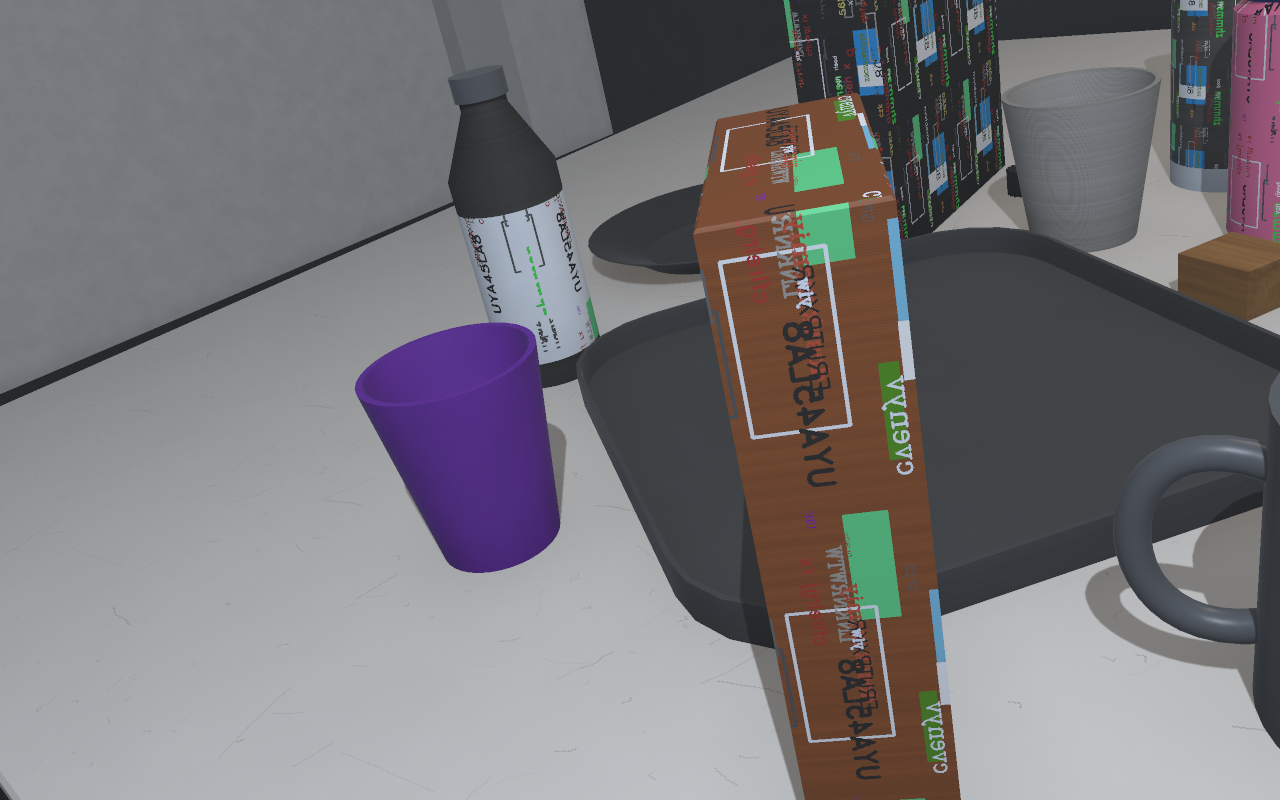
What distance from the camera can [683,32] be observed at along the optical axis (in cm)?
179.7

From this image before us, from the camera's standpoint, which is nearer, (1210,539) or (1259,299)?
(1210,539)

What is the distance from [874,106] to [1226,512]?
13.21 inches

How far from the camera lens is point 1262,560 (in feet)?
0.931

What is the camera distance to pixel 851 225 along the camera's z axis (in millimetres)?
196

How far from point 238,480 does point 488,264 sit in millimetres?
183

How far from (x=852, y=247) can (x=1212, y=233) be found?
502 mm

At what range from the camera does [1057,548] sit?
36.7cm

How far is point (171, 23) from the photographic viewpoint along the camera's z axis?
2979 millimetres

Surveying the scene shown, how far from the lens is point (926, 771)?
0.256 metres

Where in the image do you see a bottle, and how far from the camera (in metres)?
[518, 225], 0.567 metres

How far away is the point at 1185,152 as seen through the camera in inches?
26.09

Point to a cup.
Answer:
[1083, 152]

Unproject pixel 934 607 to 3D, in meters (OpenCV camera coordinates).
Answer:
(0.065, 0.046, 0.233)

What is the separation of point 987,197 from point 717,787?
538 mm

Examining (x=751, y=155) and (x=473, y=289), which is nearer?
(x=751, y=155)

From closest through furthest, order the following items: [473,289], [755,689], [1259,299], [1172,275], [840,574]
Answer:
[840,574], [755,689], [1259,299], [1172,275], [473,289]

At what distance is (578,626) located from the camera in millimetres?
405

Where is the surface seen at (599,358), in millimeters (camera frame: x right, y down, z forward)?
(-23, -24, 609)
